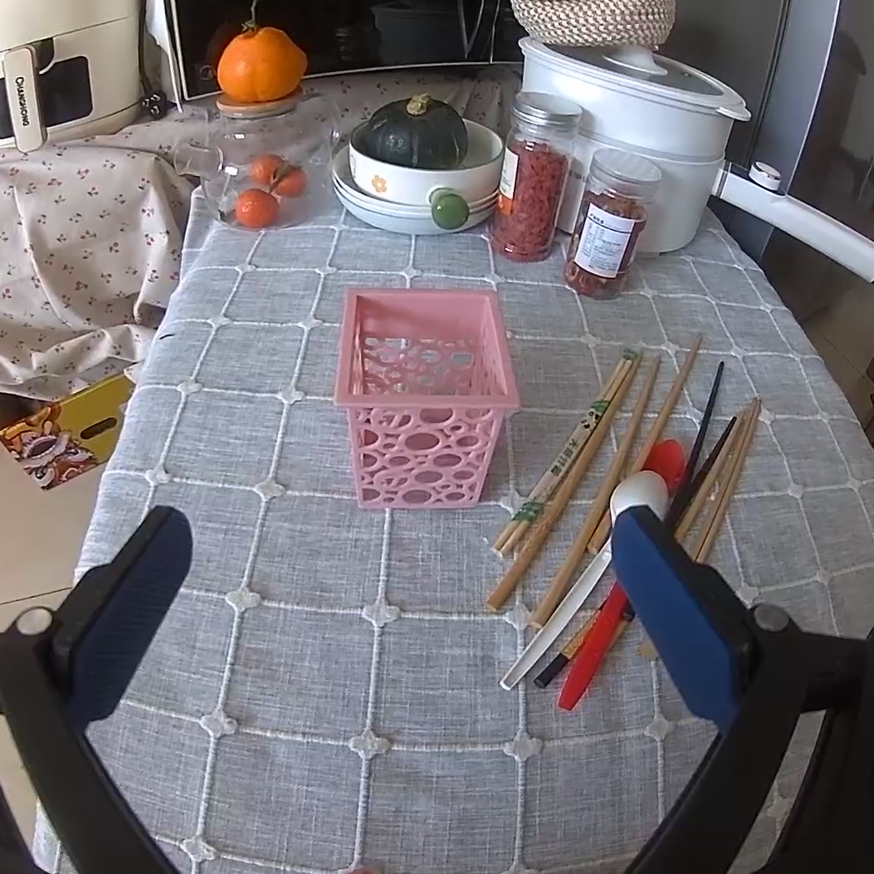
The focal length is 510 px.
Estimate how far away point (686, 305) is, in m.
0.413
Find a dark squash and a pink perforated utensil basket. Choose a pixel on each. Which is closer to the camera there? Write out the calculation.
Dark squash: pixel (419, 133), depth ≈ 42.5 cm
Pink perforated utensil basket: pixel (410, 432), depth ≈ 22.8 cm
Depths: 22.8 < 42.5
Closer to the camera: pink perforated utensil basket
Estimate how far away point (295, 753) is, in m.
0.182
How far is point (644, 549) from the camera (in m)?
0.090
